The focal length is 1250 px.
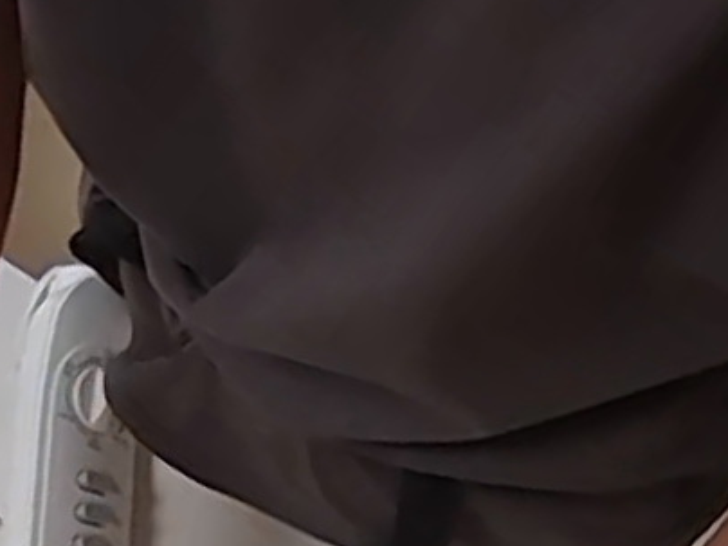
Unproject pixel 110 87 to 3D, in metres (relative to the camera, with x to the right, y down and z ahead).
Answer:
(-0.082, -0.060, 0.402)

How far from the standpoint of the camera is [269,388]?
48.0cm

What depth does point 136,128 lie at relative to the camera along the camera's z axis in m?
0.41

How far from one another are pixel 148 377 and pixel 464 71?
12.71 inches

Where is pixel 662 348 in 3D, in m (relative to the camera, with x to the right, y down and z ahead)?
(0.091, 0.023, 0.389)

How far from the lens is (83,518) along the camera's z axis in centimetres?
65.5

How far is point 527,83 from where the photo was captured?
0.979 feet

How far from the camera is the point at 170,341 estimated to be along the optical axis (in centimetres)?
58.8

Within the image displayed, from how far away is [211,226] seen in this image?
1.410ft

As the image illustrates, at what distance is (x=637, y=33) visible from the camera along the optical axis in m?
0.28

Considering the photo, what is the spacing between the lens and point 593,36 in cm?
28.2

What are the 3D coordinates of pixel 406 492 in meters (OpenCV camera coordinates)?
(0.017, 0.090, 0.508)

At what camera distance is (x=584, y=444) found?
45.1 cm
